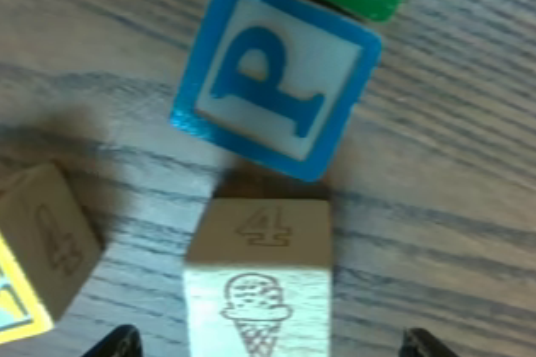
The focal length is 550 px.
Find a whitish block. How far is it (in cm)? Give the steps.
Pixel: (259, 259)
Endpoints: (185, 285), (330, 290)
Apparent size = √((330 - 185)² + (290 - 285)²) = 145 px
Physical size ≈ 2.9 cm
Depth = focal length × physical size / apparent size = 550 × 2.9 / 145 = 11.0 cm
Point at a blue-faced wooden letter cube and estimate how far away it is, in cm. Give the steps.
Pixel: (285, 56)
Endpoints: (194, 45), (349, 109)
Apparent size = √((349 - 194)² + (109 - 45)²) = 168 px
Physical size ≈ 2.9 cm
Depth = focal length × physical size / apparent size = 550 × 2.9 / 168 = 9.5 cm
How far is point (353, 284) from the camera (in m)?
0.145
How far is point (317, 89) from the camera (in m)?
0.095
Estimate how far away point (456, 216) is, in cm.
13.5
